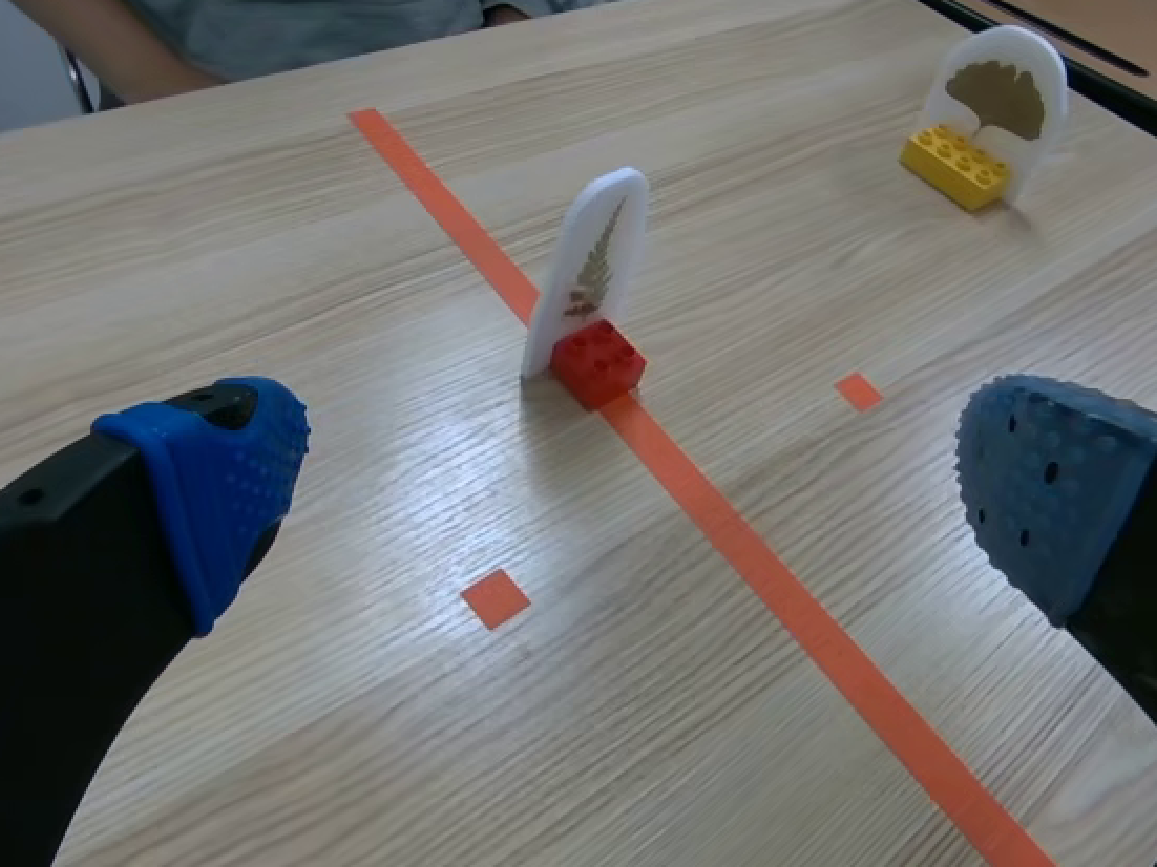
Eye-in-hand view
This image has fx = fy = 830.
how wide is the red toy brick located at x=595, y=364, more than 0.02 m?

yes

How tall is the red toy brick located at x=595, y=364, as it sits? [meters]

I'd say 0.023 m.

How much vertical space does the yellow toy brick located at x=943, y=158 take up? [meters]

It's 0.023 m tall.

